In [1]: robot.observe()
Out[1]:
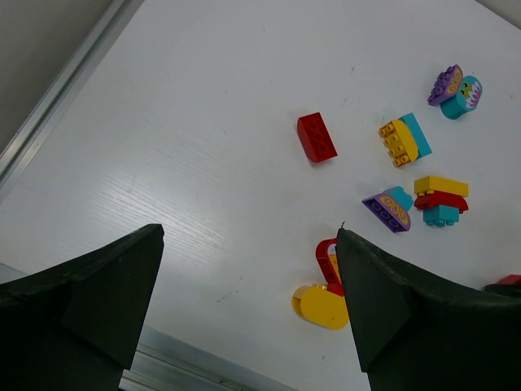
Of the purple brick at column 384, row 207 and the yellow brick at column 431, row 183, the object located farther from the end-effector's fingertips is the yellow brick.
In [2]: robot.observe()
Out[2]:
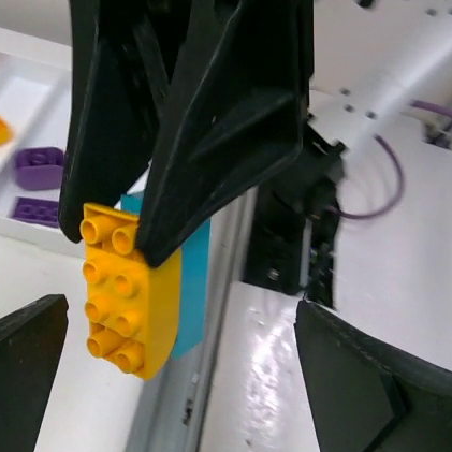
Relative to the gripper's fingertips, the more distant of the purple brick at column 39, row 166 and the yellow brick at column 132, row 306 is the purple brick.
